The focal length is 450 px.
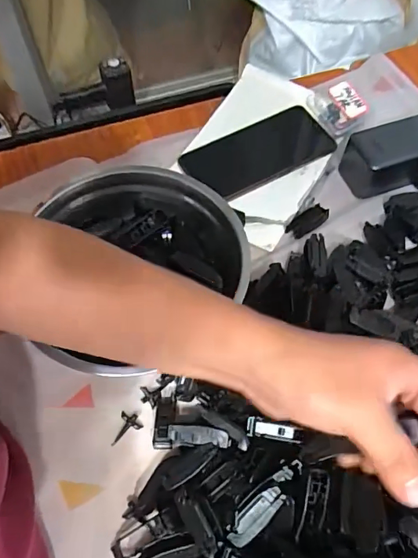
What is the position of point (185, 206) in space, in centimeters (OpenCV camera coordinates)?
(-2.2, -6.8, 45.3)

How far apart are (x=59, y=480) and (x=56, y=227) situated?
0.658ft

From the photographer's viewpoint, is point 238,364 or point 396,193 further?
point 396,193

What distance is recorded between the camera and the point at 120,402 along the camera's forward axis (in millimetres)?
380

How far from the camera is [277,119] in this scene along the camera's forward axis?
53.4 centimetres

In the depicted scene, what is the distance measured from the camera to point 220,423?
1.136ft

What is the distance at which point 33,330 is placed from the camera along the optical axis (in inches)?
11.94

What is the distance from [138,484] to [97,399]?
0.263 ft

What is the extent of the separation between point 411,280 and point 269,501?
25.2 cm

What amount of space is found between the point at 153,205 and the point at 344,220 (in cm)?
19.7

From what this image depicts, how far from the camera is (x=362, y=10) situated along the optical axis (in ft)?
3.240

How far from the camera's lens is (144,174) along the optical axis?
440 mm

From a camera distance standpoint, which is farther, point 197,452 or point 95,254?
point 197,452

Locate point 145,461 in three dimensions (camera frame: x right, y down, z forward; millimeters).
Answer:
(-53, 154, 366)

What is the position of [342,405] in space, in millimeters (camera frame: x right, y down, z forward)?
(65, 62, 212)

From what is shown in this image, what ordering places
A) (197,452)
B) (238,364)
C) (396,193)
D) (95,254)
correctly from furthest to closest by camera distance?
(396,193)
(197,452)
(95,254)
(238,364)

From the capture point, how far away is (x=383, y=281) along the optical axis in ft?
1.421

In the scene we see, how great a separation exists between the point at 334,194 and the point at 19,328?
1.152 feet

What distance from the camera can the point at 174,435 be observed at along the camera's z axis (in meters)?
0.352

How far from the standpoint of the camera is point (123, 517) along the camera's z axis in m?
0.340

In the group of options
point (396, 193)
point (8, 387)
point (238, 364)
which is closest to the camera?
point (238, 364)

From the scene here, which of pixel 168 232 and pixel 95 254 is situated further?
pixel 168 232

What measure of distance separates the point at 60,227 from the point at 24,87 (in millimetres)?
1249
